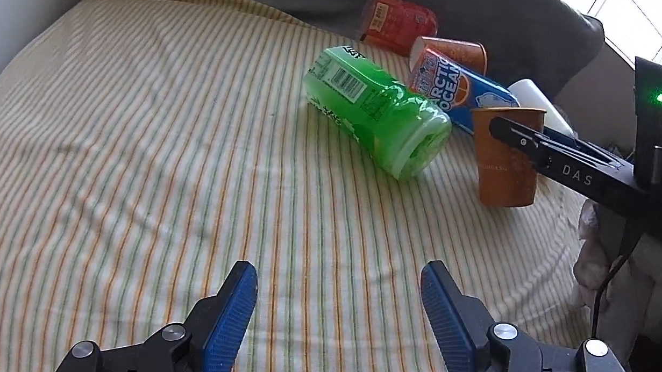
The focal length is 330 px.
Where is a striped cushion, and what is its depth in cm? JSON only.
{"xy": [150, 145], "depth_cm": 20.9}
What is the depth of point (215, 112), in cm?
25.6
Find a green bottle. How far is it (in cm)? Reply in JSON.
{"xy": [398, 126], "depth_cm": 23.1}
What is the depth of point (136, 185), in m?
0.19
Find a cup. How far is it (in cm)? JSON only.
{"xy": [505, 172], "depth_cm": 25.2}
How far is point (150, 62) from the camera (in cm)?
26.8
